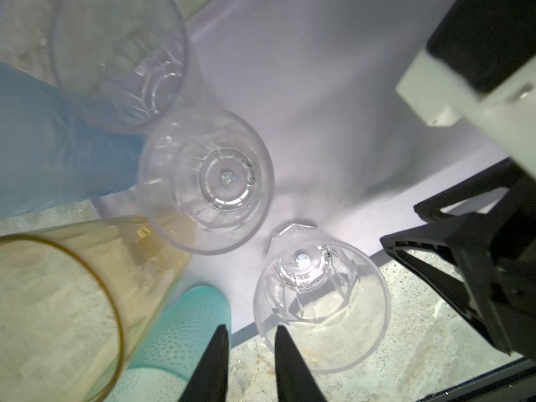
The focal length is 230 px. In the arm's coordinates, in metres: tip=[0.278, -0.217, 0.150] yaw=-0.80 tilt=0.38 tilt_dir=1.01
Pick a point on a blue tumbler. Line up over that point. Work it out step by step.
Blue tumbler: pixel (19, 156)
Spot straight below the gripper: (261, 246)
Error right in the picture ≈ -0.103 m
Error up in the picture ≈ 0.071 m
Picture right, in the arm's axes = (cos(yaw), sin(yaw)) = (cos(-0.80), sin(-0.80)) = (0.697, -0.717)
Picture up, in the arm's axes = (-sin(yaw), cos(yaw)) = (0.717, 0.697)
Move = error right * picture right + error up * picture up = -0.103 * (0.697, -0.717) + 0.071 * (0.717, 0.697) = (-0.021, 0.123) m
Goal = tip + move = (0.278, -0.217) + (-0.021, 0.123) = (0.257, -0.094) m
Length of the move = sqrt((-0.021)^2 + 0.123^2) = 0.125 m
Lined up before the move (within 0.02 m)? 0.125 >= 0.02, so no
